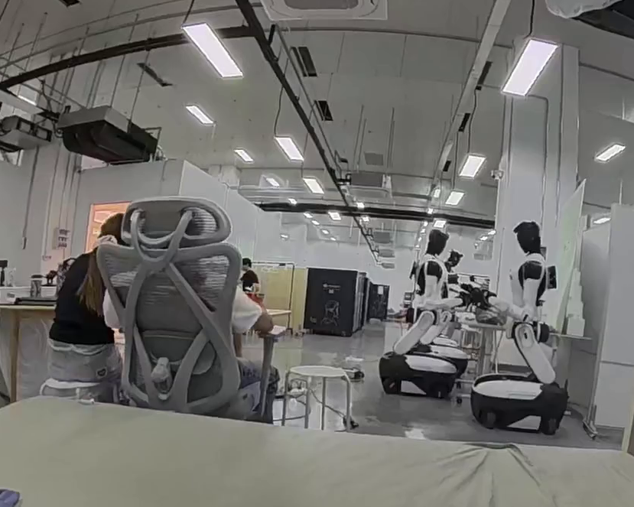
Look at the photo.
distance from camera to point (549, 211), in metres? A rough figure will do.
5.5

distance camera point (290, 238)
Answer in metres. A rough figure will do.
8.0

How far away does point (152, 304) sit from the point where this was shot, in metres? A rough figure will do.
1.4

